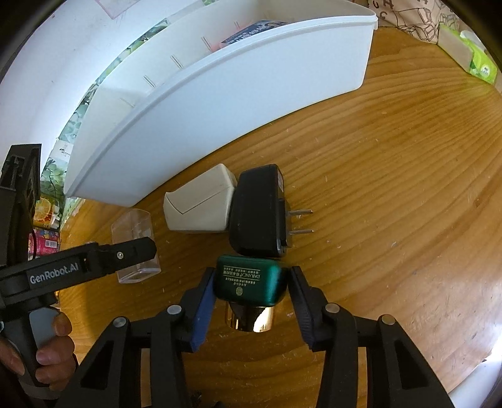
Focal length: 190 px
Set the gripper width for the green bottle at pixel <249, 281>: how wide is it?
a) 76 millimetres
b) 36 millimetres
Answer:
b
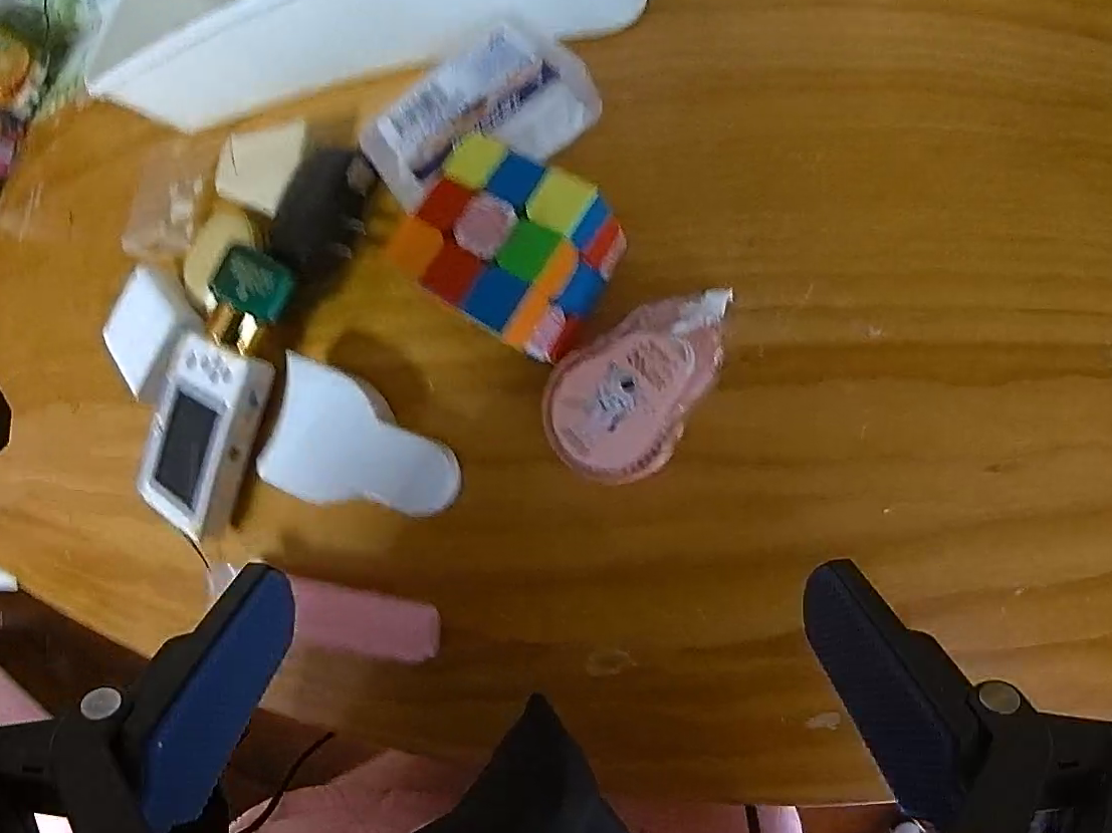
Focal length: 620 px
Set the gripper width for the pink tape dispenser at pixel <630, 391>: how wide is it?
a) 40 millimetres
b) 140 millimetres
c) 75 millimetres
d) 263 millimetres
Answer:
a
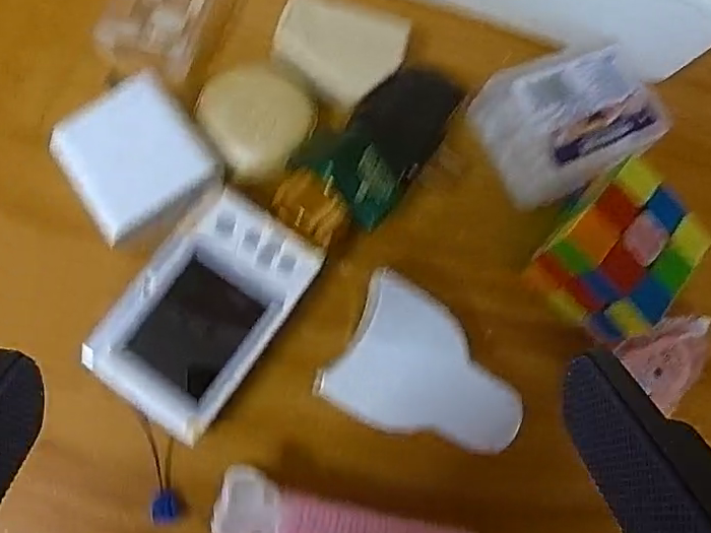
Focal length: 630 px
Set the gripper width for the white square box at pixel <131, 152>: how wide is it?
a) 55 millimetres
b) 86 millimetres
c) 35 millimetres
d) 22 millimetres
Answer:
a
